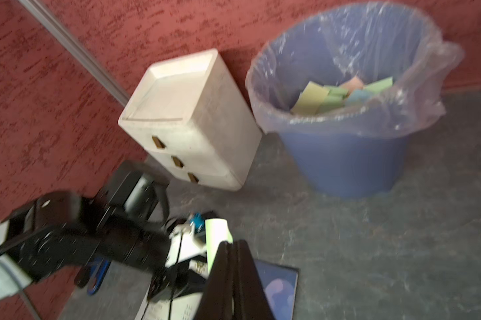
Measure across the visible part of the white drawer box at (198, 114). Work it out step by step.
Physical size ≈ 40.2 cm
Edge pixels: (147, 69), (251, 162)
Apparent size = √((251 - 147)² + (162 - 69)²) = 140 px
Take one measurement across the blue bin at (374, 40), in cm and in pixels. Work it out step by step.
Physical size ≈ 25.9 cm
Edge pixels: (293, 26), (408, 137)
Apparent size = √((408 - 293)² + (137 - 26)²) = 160 px
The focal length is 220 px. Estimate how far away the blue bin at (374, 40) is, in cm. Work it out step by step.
Depth = focal length × physical size / apparent size = 220 × 25.9 / 160 = 35.6 cm
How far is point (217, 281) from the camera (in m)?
0.070
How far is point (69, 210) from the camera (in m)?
0.264
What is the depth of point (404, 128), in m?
0.261
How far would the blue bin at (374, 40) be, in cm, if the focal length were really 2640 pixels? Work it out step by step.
Depth = focal length × physical size / apparent size = 2640 × 25.9 / 160 = 427.4 cm
